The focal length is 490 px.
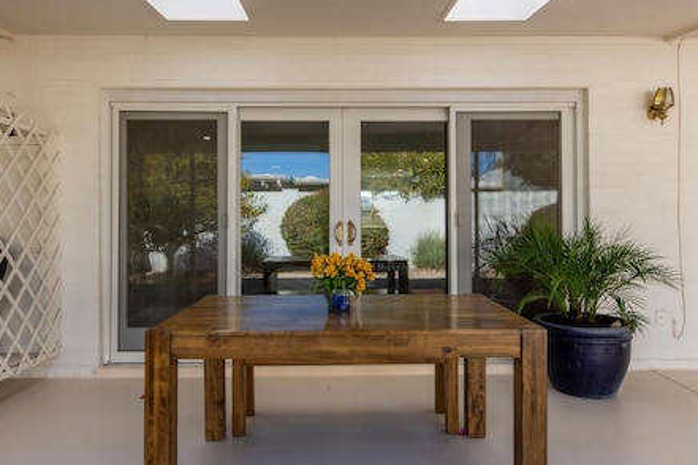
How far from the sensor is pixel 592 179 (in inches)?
130

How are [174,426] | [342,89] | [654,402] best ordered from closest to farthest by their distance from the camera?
[174,426]
[654,402]
[342,89]

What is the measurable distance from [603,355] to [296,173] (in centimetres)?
216

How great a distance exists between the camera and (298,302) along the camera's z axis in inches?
85.5

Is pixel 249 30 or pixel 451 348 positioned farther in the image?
pixel 249 30

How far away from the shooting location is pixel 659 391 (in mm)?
2899

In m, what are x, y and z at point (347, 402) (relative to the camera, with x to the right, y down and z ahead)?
(-0.01, 0.96, 2.73)

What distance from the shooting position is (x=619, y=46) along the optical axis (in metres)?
3.28

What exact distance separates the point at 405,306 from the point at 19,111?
280cm

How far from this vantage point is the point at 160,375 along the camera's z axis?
1508 millimetres

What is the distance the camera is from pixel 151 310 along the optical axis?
327cm

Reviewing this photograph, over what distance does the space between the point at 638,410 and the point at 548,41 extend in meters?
2.30

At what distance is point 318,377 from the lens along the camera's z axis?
10.5ft

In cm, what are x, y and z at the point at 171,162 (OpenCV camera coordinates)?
(-120, -48, 326)

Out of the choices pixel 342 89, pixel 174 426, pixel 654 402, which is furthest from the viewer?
pixel 342 89

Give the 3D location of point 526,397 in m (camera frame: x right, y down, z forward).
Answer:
(0.56, 0.53, 1.57)

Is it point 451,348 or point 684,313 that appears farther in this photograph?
point 684,313

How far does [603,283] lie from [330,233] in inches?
66.3

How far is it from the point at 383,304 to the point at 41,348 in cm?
222

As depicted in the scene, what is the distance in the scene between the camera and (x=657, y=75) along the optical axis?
3.30 meters

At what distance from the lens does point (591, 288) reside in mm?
2824

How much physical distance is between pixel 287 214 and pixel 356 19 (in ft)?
4.28

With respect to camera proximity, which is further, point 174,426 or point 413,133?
point 413,133
